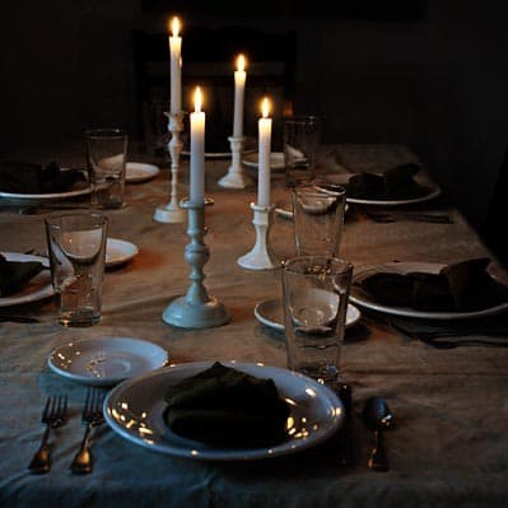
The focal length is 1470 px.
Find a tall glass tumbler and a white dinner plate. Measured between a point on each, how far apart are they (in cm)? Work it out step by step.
Tall glass tumbler: at (316, 315), depth ~ 177.7 cm
White dinner plate: at (155, 436), depth ~ 161.7 cm
Gap in the image plane ~ 22.5 cm
Depth gap = 177.7 - 161.7 = 16.0 cm
Distance = sqrt(gap in the image plane**2 + depth gap**2) = sqrt(22.5**2 + 16.0**2) = 27.6 cm
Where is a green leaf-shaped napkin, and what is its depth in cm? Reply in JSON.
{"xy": [439, 288], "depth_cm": 198.2}
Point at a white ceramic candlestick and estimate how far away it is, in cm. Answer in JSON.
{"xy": [196, 290], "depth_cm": 196.4}
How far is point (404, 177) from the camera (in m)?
2.636
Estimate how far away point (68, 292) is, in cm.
197.2
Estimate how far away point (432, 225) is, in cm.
250.0
